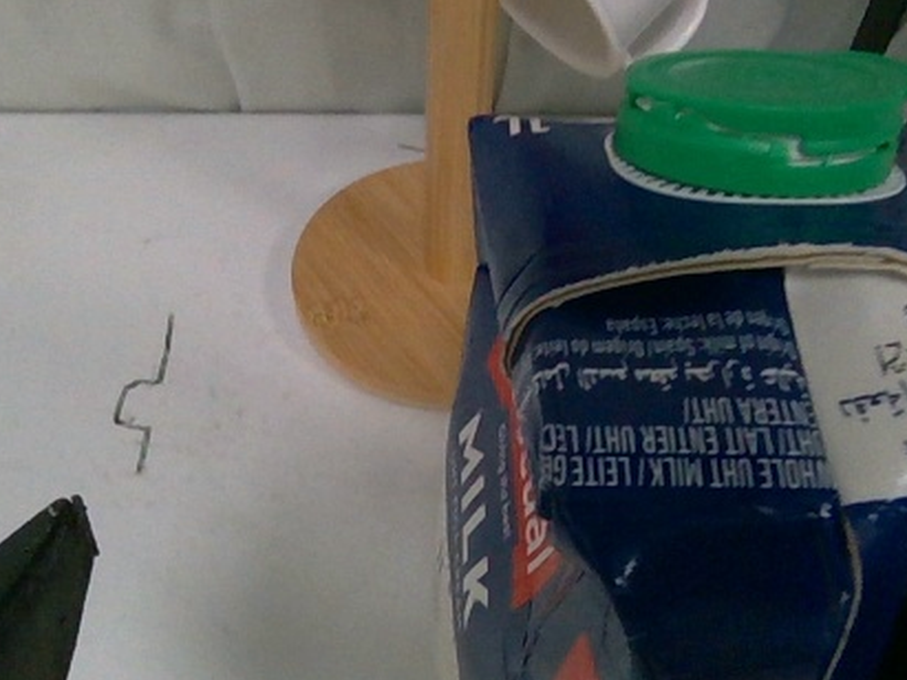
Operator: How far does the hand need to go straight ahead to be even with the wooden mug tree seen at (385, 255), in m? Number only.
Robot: 0.241
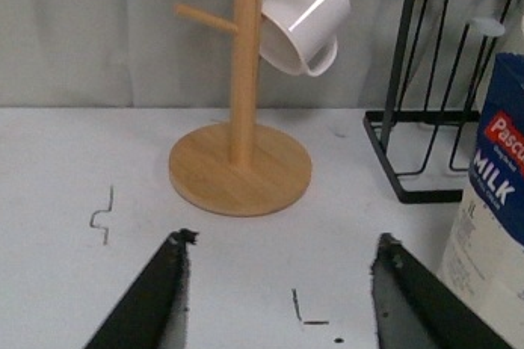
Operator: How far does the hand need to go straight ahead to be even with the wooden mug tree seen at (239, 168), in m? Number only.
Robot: 0.350
